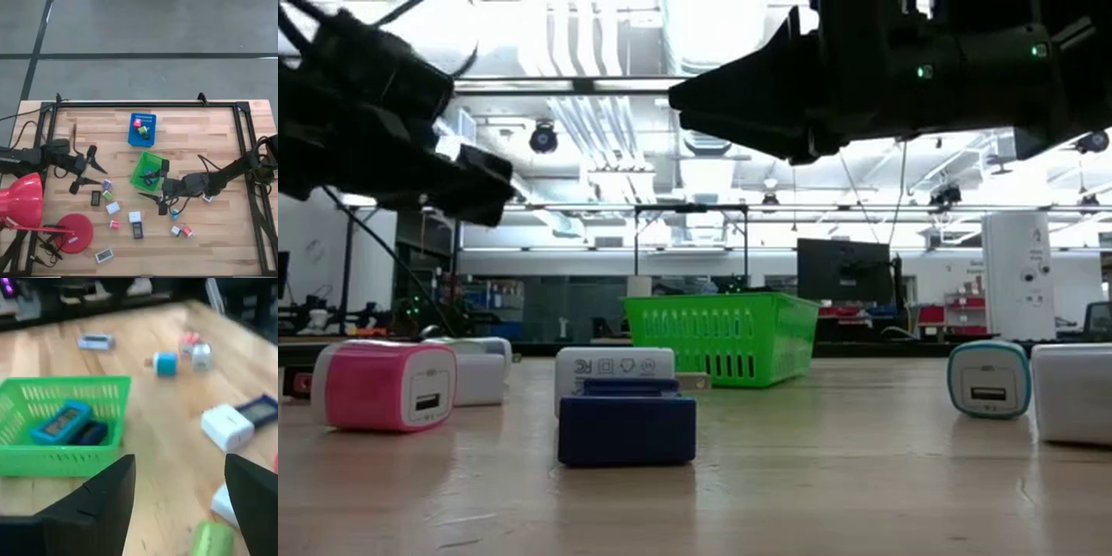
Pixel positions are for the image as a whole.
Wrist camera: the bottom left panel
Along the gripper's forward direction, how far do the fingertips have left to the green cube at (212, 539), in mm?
That'd be 38 millimetres.

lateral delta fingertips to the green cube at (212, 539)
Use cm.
Roughly 2.7 centimetres right for the green cube at (212, 539).

